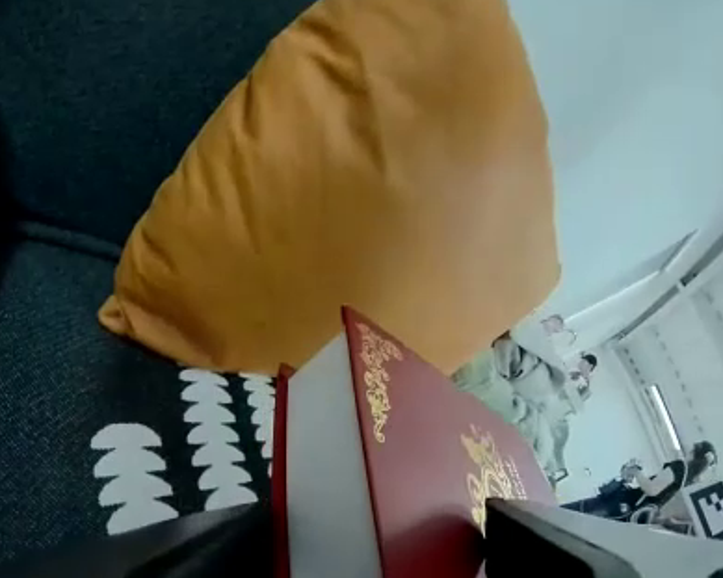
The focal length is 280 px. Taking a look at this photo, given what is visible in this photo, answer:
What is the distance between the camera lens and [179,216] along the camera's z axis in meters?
0.16

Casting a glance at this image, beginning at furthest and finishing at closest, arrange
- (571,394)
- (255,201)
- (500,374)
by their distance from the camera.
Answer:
(571,394) → (500,374) → (255,201)

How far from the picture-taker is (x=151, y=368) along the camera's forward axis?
7.10 inches

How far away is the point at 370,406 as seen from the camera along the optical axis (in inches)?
3.69

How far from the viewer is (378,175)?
16.4 cm

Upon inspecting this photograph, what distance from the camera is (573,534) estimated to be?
0.155 feet

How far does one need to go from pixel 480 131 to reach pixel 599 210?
30.18 inches

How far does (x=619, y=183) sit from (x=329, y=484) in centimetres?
90.8

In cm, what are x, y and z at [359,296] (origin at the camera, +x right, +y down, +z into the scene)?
(-0.2, 0.6, 22.4)

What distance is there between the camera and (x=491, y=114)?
0.16 metres

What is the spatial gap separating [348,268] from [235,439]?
0.538ft

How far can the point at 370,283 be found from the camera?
0.22 m

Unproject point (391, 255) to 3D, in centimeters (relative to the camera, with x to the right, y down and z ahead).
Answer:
(2.1, -2.4, 20.7)

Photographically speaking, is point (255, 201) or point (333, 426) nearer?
point (333, 426)

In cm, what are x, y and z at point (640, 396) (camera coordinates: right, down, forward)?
(437.4, 139.1, 298.9)

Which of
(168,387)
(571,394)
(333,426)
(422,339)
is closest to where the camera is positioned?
(333,426)

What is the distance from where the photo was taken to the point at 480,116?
6.25 inches

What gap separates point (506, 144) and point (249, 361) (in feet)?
0.85

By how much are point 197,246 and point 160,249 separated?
0.03m

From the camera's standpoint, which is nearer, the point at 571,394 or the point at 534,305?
the point at 534,305

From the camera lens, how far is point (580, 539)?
0.04m

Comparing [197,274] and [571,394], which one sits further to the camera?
[571,394]

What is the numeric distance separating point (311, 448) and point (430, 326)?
9.46 inches
